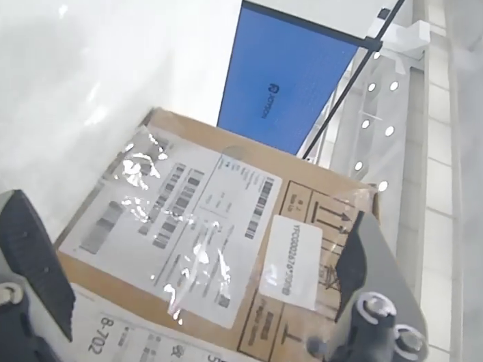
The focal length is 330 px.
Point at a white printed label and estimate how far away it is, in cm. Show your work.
Position in the image: (180, 219)
Opposite edges: (98, 193), (256, 259)
Apparent span = √((256 − 98)² + (259 − 193)²) = 171 px
True span ≈ 9.7 cm
Distance from the camera = focal length × true span / apparent span = 330 × 9.7 / 171 = 18.7 cm
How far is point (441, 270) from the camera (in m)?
4.843
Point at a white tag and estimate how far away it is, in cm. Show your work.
Position in the image: (289, 276)
Opposite edges: (265, 256), (318, 267)
Apparent span = √((318 − 265)² + (267 − 256)²) = 54 px
True span ≈ 3.0 cm
Distance from the camera = focal length × true span / apparent span = 330 × 3.0 / 54 = 18.3 cm
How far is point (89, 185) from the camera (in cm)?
18.5
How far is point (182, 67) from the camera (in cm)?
25.4
